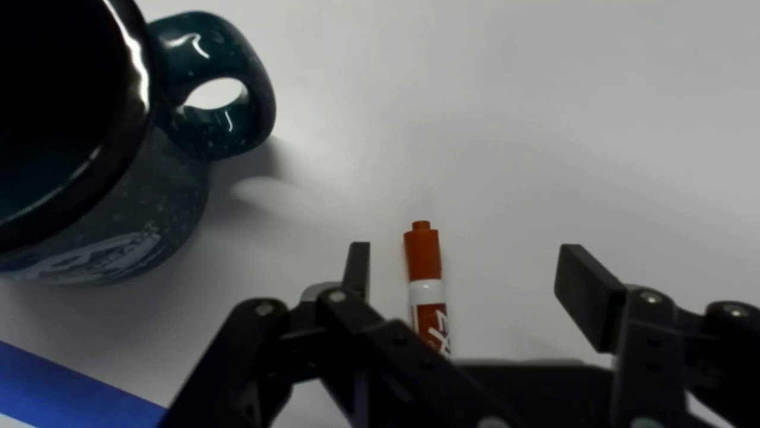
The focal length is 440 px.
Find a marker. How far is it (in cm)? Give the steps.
Pixel: (422, 255)
Edge pixels: (409, 292), (443, 288)
Size in pixels = sqrt((443 - 409)**2 + (292 - 288)**2) = 34 px
Real size ~ 1.6 cm
Depth = focal length * real size / size in pixels = 440 * 1.6 / 34 = 20.7 cm
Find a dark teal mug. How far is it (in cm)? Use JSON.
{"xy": [151, 197], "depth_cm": 14.5}
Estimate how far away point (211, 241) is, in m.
0.20
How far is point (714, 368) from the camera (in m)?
0.11
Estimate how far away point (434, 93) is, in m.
0.24
